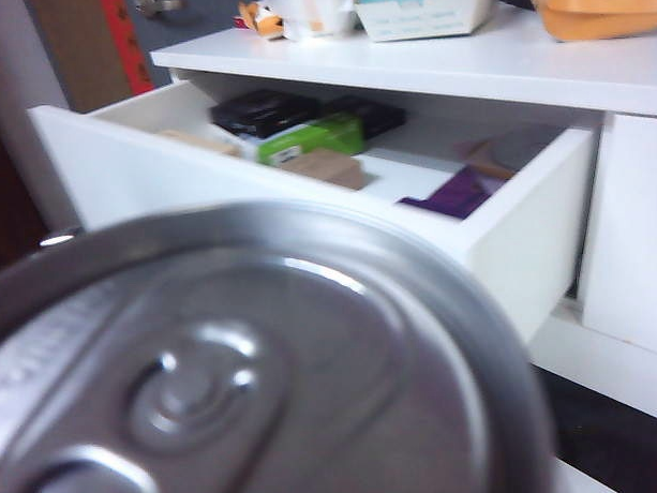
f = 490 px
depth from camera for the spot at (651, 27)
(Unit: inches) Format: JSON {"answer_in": 14.5}
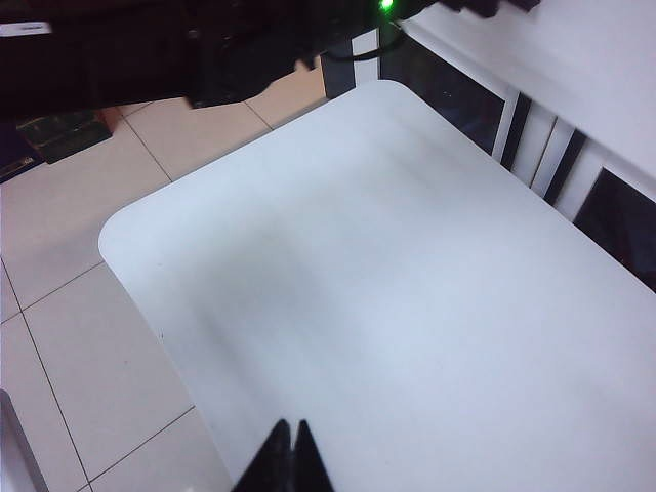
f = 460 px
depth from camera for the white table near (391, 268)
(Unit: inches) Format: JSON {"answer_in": 20.6}
